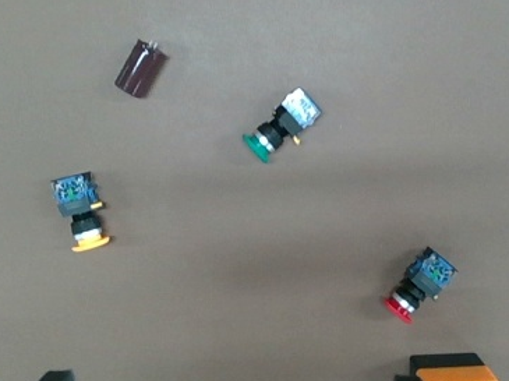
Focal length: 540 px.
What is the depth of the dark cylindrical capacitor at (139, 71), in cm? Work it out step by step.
True size ≈ 5.5 cm
Opposite edges: (128, 93), (154, 44)
Apparent size = √((154 - 128)² + (93 - 44)²) = 55 px
Distance from the camera = focal length × true size / apparent size = 540 × 5.5 / 55 = 54.0 cm
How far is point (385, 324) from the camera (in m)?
0.596
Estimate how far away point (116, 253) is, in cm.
58.6
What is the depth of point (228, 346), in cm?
60.3
